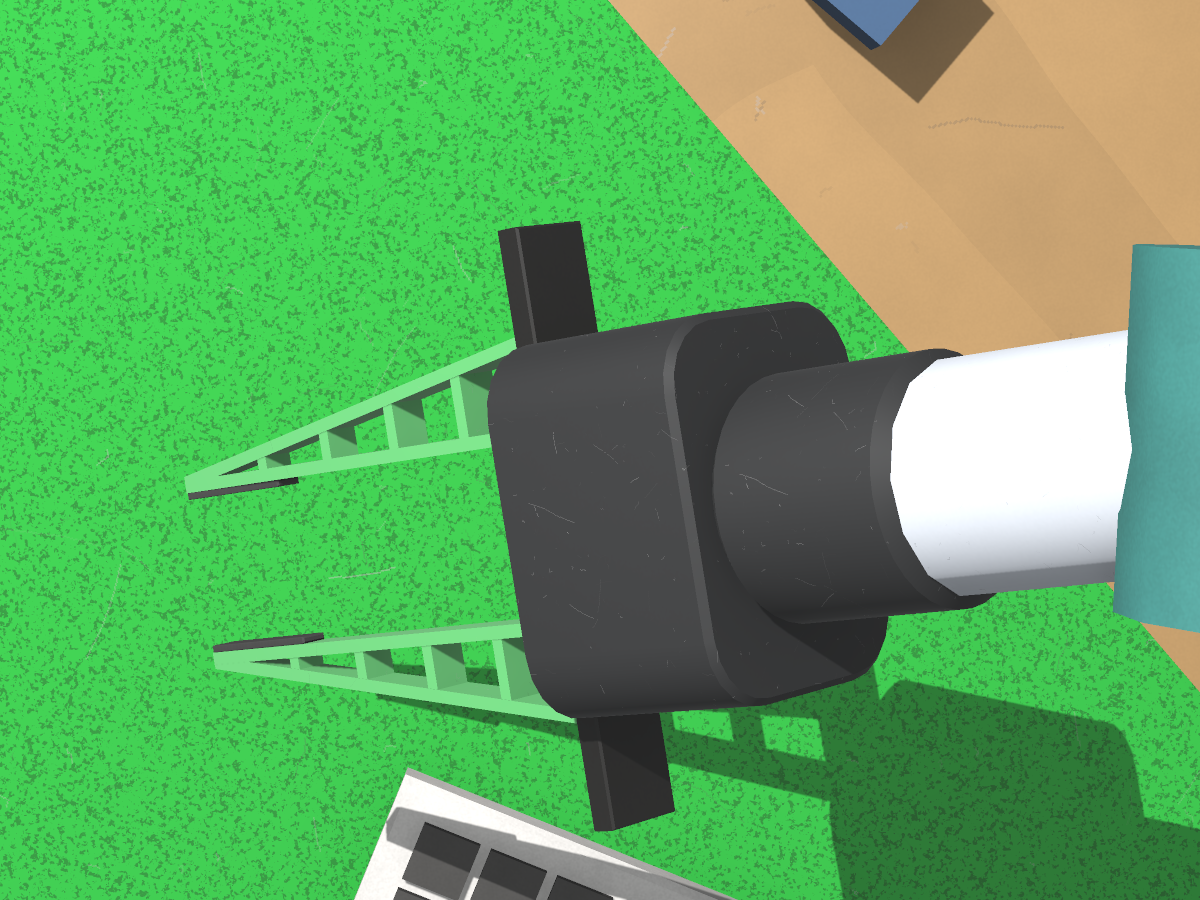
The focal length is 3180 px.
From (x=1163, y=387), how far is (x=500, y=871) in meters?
0.356

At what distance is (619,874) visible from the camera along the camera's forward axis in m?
0.847

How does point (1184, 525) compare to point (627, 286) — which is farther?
point (627, 286)

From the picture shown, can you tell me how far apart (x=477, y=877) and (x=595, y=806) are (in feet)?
0.656

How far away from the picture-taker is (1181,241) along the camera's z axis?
0.846m

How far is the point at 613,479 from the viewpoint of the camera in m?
0.614

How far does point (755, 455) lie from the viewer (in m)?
0.598

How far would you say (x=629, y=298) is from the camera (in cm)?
84.8

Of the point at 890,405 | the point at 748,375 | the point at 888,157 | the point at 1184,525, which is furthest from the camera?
the point at 888,157

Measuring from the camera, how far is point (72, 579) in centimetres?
85.4

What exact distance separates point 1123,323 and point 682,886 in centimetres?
19.1

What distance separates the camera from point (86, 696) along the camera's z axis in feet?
2.812

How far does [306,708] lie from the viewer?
2.813ft

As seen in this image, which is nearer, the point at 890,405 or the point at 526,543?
the point at 890,405

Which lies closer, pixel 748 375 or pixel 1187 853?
pixel 748 375

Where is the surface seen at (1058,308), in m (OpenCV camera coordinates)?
(0.122, -0.038, 0.847)

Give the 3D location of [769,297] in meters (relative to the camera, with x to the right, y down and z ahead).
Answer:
(0.045, -0.041, 0.848)

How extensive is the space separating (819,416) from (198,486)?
19.7 centimetres

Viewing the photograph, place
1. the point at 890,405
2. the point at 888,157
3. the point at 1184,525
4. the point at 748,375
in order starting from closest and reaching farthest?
the point at 1184,525, the point at 890,405, the point at 748,375, the point at 888,157

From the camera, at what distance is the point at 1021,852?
33.88 inches

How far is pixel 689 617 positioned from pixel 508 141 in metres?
0.268

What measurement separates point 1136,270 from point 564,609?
144 mm

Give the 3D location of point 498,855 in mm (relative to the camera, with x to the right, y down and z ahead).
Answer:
(-27, 108, 844)
